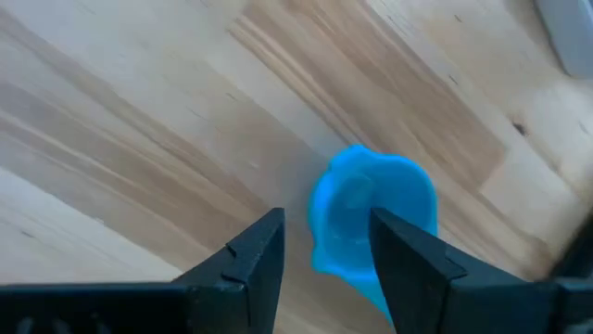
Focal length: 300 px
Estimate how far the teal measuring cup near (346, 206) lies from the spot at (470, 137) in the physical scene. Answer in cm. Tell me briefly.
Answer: Going straight from the spot at (470, 137) to the teal measuring cup near (346, 206) covers 9.4 cm.
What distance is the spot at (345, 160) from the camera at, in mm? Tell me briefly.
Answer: The distance between the lens and the spot at (345, 160) is 133 mm.
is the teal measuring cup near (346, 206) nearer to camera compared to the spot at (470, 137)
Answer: yes
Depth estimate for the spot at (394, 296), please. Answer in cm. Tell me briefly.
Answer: The estimated depth of the spot at (394, 296) from the camera is 8.5 cm.
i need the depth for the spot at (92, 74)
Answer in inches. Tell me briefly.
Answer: In this image, the depth of the spot at (92, 74) is roughly 5.2 in.
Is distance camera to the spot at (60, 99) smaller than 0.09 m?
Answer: no
